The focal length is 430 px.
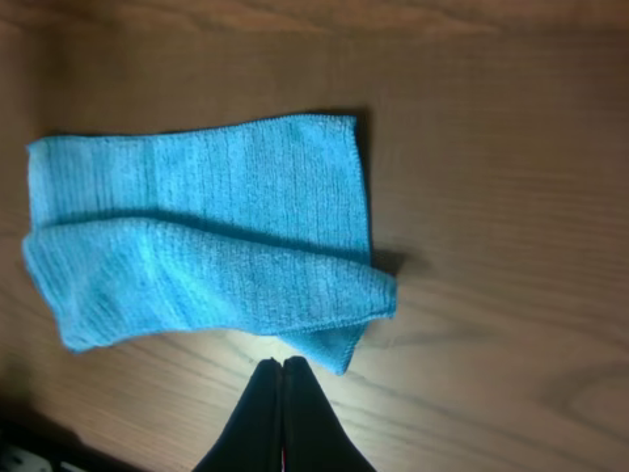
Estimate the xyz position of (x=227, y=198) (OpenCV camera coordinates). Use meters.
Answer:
(-0.066, -0.028, 0.314)

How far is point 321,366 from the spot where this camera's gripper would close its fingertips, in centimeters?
22.9

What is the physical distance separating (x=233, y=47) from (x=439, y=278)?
213mm

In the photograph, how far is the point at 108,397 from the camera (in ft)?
1.239

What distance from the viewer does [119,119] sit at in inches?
13.04

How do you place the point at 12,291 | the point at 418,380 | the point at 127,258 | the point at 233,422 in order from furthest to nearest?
the point at 12,291 → the point at 127,258 → the point at 418,380 → the point at 233,422

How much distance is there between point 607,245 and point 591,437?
118 mm

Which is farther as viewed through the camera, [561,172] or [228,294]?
[228,294]

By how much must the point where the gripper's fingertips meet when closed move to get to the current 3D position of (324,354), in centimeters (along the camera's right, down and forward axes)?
(1.5, 4.7, 19.8)

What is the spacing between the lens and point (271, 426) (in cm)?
6.7

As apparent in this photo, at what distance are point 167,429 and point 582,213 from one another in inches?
13.92

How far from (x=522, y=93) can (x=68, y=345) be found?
398 millimetres

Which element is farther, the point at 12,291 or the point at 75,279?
the point at 12,291

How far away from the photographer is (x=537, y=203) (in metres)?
0.262

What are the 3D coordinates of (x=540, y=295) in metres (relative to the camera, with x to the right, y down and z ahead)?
(0.136, 0.036, 0.269)

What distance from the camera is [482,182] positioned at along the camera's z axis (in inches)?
10.55

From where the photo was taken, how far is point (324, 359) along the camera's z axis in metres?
0.294

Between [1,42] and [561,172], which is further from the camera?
[1,42]

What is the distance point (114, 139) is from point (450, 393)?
315 mm

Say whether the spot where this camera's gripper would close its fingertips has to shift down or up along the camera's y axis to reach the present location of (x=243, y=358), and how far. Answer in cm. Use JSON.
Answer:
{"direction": "down", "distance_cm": 6.2}

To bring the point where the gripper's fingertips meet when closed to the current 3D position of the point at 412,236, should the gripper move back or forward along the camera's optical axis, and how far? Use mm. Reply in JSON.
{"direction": "forward", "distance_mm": 189}

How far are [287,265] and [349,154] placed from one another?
8.5 centimetres

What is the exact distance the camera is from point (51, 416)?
15.84 inches

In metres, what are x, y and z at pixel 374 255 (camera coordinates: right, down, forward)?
(0.039, 0.013, 0.292)

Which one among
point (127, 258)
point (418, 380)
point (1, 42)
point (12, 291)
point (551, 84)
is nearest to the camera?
point (551, 84)

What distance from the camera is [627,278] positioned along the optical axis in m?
0.256

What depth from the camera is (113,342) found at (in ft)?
1.165
